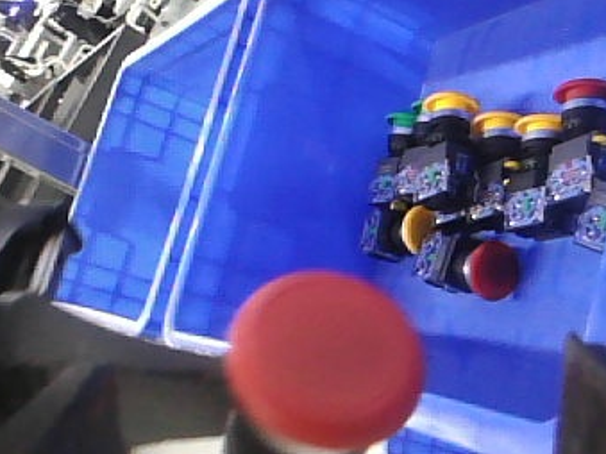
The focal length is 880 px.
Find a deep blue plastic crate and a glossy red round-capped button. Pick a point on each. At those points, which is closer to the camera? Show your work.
Deep blue plastic crate: at (136, 199), depth ≈ 109.9 cm
Glossy red round-capped button: at (322, 360), depth ≈ 15.9 cm
Compare the depths: 15.9 < 109.9
Closer to the camera: glossy red round-capped button
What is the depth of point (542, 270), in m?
0.557
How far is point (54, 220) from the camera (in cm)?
26.4
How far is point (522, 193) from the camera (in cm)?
55.6
